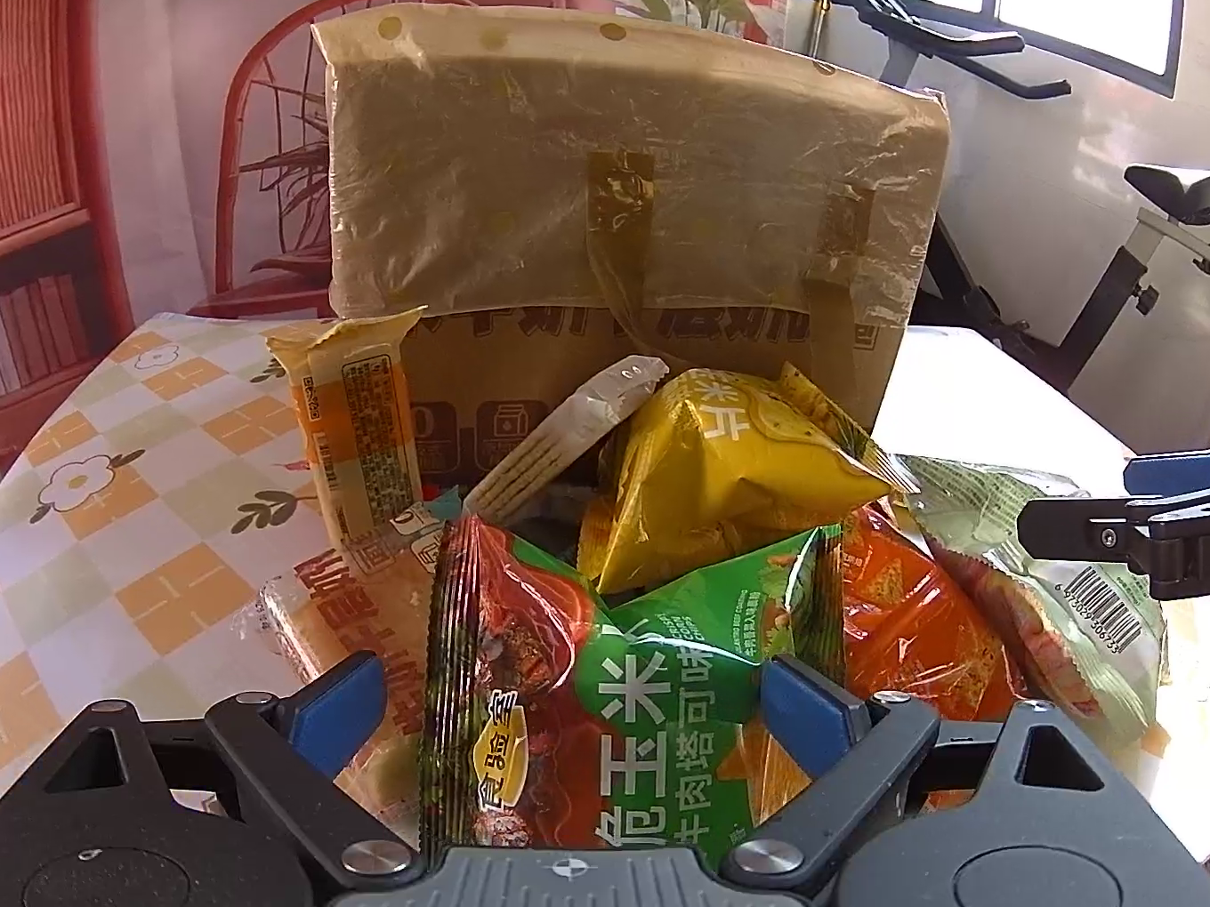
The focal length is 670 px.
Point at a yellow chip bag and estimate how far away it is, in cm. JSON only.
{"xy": [727, 482], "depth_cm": 22.9}
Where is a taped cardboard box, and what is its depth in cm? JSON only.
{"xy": [629, 197], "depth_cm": 25.8}
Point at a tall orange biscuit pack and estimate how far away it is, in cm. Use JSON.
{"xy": [362, 429], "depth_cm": 23.0}
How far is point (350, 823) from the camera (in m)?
0.065
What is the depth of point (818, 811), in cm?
6.8
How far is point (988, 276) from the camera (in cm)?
118.3
